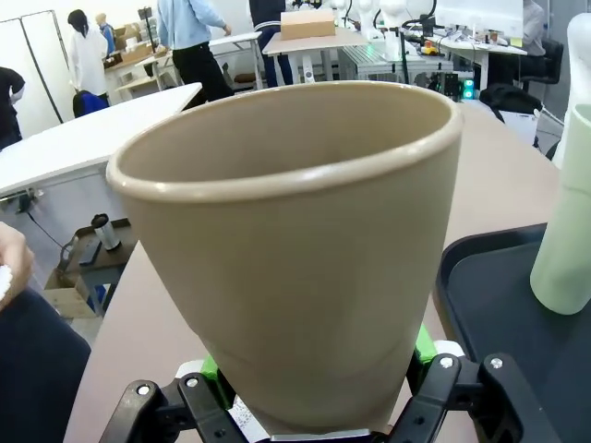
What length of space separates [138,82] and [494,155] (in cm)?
377.2

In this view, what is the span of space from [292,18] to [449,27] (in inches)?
40.17

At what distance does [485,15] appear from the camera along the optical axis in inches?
58.80

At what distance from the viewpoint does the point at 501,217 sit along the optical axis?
321 mm

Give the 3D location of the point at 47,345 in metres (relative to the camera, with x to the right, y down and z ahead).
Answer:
(-0.320, 0.159, 0.333)

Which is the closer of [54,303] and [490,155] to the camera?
[490,155]

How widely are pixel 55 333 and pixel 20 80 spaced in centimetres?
319.6

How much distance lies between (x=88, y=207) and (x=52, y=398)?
2.564 meters

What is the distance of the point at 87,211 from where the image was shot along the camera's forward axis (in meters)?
2.350

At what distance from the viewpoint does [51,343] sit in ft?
1.124

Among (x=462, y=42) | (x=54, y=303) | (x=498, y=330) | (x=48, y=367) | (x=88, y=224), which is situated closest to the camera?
(x=498, y=330)

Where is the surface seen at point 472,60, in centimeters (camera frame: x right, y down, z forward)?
(117.4, -107.1, 179.3)

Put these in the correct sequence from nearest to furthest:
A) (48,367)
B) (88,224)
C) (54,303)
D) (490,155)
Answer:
(48,367) → (490,155) → (54,303) → (88,224)

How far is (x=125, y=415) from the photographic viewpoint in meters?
0.076

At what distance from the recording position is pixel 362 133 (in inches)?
4.08

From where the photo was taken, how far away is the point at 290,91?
4.25 inches

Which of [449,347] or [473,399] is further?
[449,347]

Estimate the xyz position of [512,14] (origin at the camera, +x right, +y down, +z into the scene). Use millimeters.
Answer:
(1267, -1213, 1358)

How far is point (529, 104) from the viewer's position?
1557mm

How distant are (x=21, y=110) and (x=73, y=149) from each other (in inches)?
149.86

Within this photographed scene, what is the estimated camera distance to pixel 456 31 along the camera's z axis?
5.597 ft

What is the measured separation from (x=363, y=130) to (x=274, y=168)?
0.033 m

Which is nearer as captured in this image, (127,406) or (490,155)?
(127,406)
